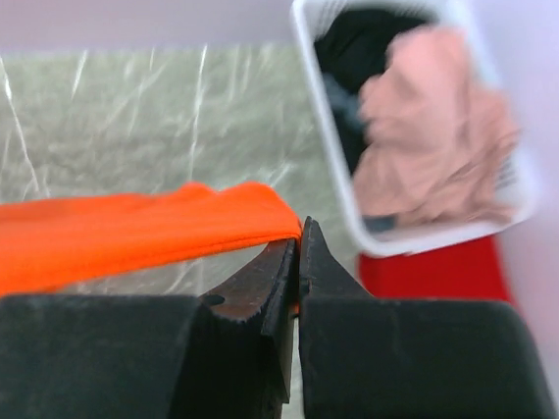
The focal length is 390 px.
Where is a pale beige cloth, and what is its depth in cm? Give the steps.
Position in the image: (442, 133)
Edges: (430, 220), (445, 26)
Size in the image = √((445 − 430)² + (220 − 26)²) = 195 px
Physical size ≈ 23.6 cm
Distance = focal length × physical size / size in the image = 390 × 23.6 / 195 = 47.2 cm
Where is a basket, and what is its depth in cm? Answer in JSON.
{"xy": [319, 4], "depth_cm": 49.5}
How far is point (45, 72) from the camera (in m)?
0.465
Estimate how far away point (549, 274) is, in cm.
50.1
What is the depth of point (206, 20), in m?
0.495
